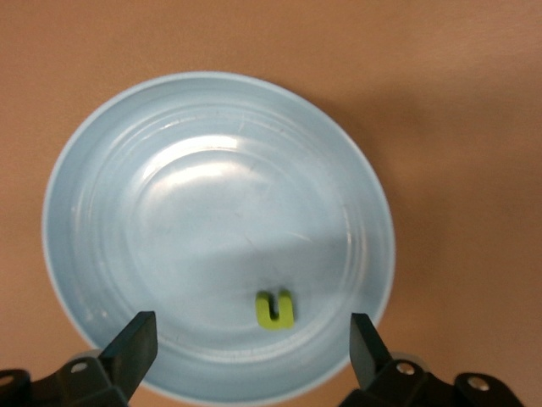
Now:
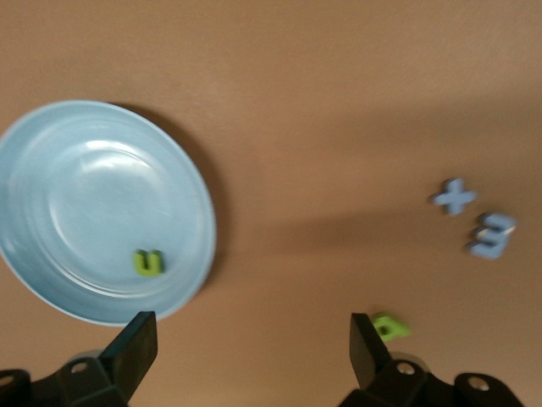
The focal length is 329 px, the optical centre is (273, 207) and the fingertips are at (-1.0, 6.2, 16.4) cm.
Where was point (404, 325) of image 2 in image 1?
out of view
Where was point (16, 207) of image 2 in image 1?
[85, 249]
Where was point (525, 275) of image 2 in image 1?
out of view
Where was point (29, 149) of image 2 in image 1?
[100, 162]
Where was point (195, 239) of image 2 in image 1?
[347, 269]
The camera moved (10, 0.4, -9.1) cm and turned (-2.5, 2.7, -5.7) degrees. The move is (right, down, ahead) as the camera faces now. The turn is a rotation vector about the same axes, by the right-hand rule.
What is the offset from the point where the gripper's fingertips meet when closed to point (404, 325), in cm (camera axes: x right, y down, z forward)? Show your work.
Same point in image 1: out of view, so can't triangulate
Estimated depth ≈ 31.0 cm
Right of the camera = (x - centre x) · depth / focal length = (404 - 273) · 31.0 / 329 = 12.3 cm
Down from the camera = (y - centre y) · depth / focal length = (325 - 207) · 31.0 / 329 = 11.1 cm
Offset = (right, down, depth) - fingertips = (12.3, 11.1, 31.0) - (-1.0, 6.2, 16.4) = (13.3, 4.9, 14.6) cm
Between the fingers? no
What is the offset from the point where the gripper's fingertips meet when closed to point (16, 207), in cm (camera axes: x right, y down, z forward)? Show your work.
Same point in image 1: (85, 249)
Lens distortion: small
With the camera's turn undone = (85, 249) rotated by (2.5, -2.7, 5.7) degrees = (62, 215)
Shift in x = 62 - 16 = 46 px
Pixels from centre = 62 - 273 = -211 px
Depth = (focal length · move right - pixels from centre · move ahead) / shift = (329 · 10 - (-211) · (-9.1)) / 46 = (3290 - 1920.1) / 46 = 1369.9 / 46 = 29.8 cm
Right of the camera ≈ -23.6 cm
Down from the camera ≈ 0.0 cm
Offset = (right, down, depth) - fingertips = (-23.6, 0.0, 29.8) - (-1.0, 6.2, 16.4) = (-22.6, -6.2, 13.4) cm
Between the fingers? no
